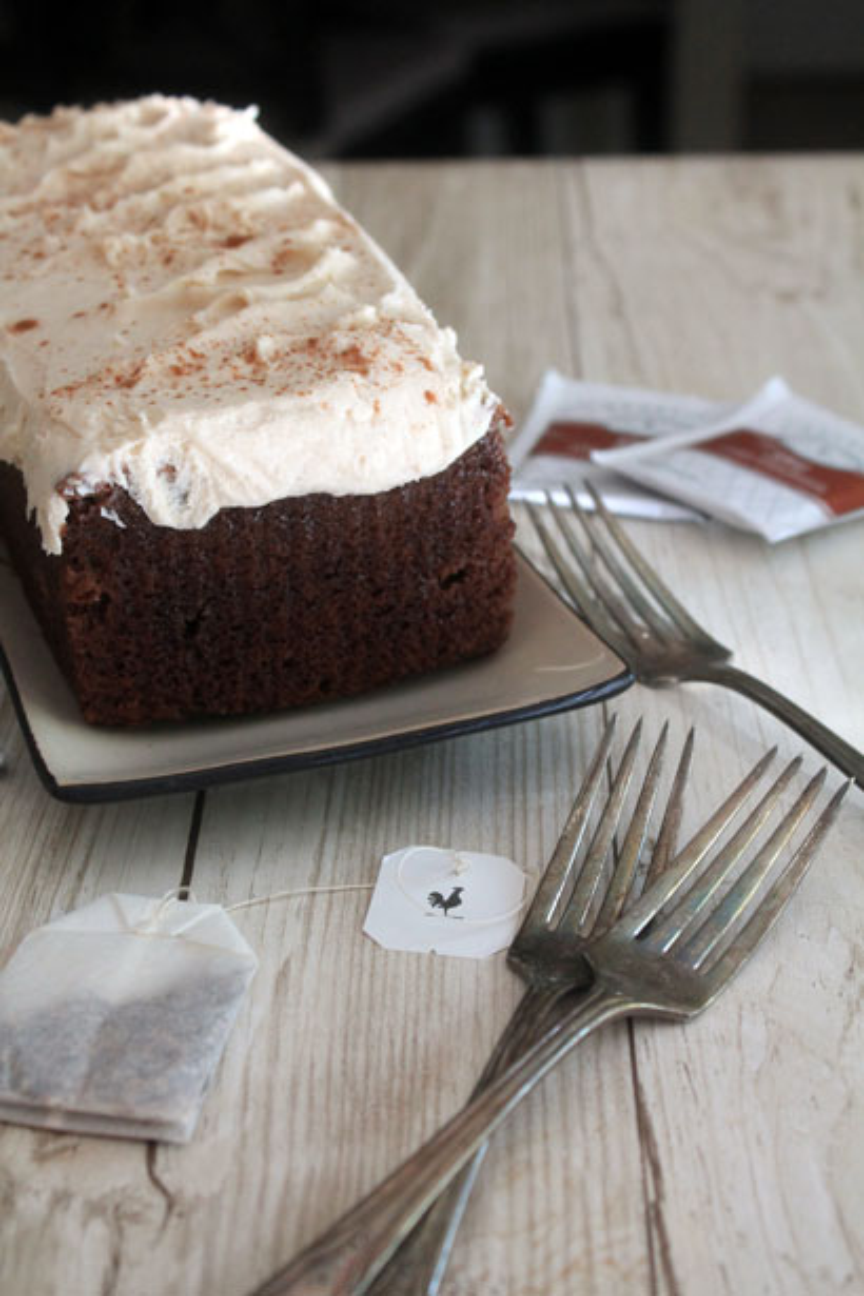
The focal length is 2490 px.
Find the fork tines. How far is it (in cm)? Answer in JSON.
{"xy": [612, 578], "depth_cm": 55.7}
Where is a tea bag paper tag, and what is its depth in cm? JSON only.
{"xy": [445, 902], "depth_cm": 45.7}
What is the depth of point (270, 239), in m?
0.553
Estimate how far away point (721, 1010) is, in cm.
43.5
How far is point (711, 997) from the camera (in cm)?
43.2
